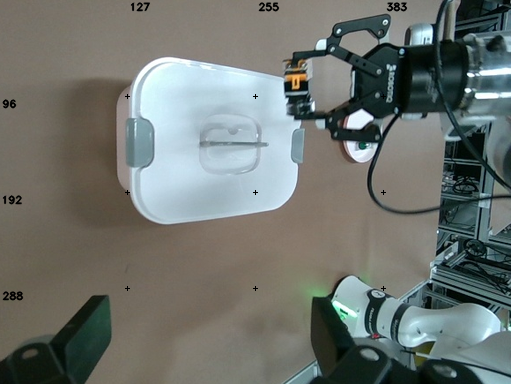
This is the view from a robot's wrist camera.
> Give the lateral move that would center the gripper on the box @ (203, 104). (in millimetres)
From here, 33 millimeters left.
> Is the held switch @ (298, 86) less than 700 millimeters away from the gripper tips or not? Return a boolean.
True
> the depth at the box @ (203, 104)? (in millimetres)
Roughly 508 millimeters.
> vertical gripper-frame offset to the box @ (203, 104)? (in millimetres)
Moving 153 millimeters up aligns it.
